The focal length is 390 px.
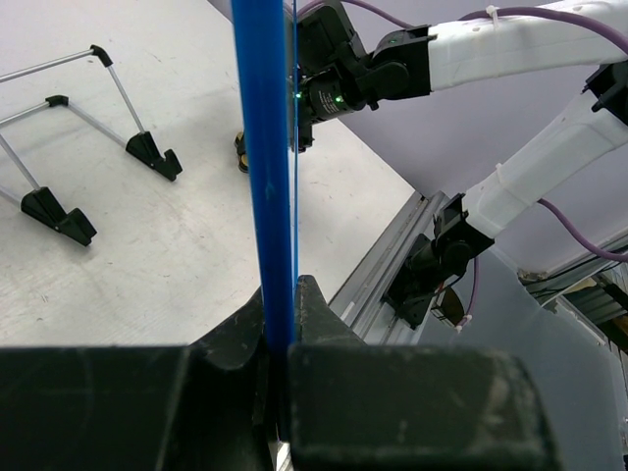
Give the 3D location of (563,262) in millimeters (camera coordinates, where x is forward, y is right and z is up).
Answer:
(786, 530, -48)

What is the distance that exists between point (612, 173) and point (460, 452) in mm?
854

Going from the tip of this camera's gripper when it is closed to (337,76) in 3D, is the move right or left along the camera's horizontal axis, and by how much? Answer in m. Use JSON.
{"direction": "right", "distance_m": 0.040}

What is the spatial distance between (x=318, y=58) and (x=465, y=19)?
0.159 meters

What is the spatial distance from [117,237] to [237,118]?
1.052ft

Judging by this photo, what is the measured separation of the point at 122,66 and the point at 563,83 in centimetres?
72.3

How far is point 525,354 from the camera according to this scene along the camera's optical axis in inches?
26.19

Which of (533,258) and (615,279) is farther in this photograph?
(615,279)

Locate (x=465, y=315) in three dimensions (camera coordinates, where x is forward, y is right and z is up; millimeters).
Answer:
(628, 260, -125)

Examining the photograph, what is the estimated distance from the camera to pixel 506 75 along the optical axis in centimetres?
39.4

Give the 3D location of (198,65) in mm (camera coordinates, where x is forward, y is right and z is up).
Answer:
(680, -192, 309)

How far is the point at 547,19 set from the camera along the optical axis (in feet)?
1.164

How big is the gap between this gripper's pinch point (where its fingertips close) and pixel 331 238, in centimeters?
43.6

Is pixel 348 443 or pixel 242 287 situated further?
pixel 242 287

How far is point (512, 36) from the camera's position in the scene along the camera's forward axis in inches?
14.54

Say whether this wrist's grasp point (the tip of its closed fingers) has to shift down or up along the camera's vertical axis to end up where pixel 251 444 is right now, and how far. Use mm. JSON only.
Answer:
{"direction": "down", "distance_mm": 21}

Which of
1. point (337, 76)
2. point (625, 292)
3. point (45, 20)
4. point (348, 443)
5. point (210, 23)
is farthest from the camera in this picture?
point (625, 292)

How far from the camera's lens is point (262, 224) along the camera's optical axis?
0.063 m

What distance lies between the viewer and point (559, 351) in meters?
0.726

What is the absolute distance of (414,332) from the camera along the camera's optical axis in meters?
0.558

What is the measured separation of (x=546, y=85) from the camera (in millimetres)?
666

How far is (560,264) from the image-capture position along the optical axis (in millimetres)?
792

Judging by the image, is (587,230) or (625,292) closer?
(587,230)

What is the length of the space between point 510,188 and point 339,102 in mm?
239

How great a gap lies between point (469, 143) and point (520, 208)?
0.330 m

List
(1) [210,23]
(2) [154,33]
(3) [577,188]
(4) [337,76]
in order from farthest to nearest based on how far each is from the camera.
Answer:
(1) [210,23], (3) [577,188], (2) [154,33], (4) [337,76]

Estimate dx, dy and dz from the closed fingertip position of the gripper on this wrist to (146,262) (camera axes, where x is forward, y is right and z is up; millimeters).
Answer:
(261, -166, -8)
